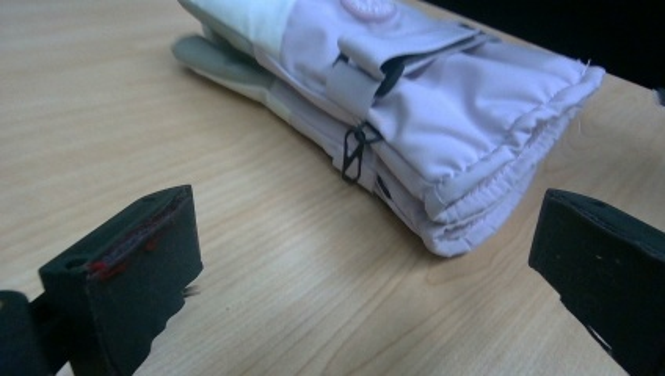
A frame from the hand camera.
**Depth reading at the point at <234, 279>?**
13.5 cm

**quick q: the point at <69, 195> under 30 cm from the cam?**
yes

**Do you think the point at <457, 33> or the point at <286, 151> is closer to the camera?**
the point at <457, 33>

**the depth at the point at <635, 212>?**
19.7 cm

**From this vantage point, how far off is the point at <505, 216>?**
16.4 cm

